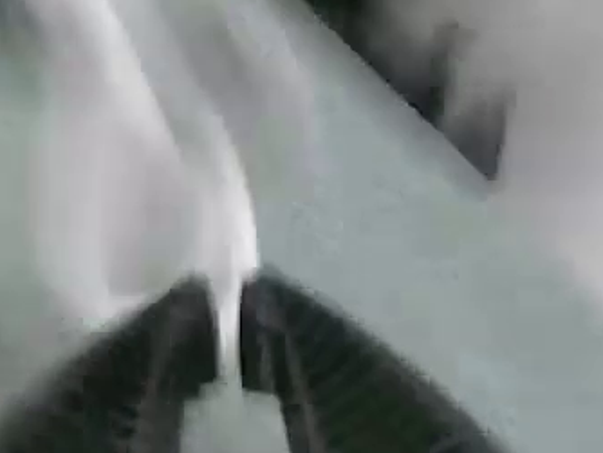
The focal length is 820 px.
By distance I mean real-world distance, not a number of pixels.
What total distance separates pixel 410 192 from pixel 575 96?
859mm

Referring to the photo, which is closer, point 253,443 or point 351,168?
point 253,443

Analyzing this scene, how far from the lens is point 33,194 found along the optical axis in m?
0.353

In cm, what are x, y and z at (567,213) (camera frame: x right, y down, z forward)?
(37.6, -1.8, 115.6)

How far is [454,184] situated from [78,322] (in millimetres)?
309

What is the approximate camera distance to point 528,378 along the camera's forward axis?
0.528 metres

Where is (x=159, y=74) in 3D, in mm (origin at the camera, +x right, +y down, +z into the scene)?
(-75, -80, 429)

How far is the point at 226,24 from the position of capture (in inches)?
19.00

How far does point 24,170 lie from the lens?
354 millimetres

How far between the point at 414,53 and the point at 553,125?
0.512 meters

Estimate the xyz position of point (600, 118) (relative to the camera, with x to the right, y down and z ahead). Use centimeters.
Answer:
(44.4, -16.1, 121.1)

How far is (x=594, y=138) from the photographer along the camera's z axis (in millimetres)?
1195

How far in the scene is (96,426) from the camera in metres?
0.100

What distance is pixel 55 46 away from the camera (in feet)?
1.249

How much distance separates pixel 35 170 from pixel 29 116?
0.027 meters

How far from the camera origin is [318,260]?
0.449 m

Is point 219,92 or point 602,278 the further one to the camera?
point 602,278

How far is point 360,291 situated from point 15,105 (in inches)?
8.17

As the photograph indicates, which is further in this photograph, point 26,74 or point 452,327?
point 452,327

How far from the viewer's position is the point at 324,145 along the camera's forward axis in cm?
49.5

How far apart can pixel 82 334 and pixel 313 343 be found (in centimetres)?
23.8

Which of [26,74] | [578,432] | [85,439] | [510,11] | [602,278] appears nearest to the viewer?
[85,439]

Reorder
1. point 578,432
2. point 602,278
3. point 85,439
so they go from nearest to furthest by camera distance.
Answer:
point 85,439
point 578,432
point 602,278
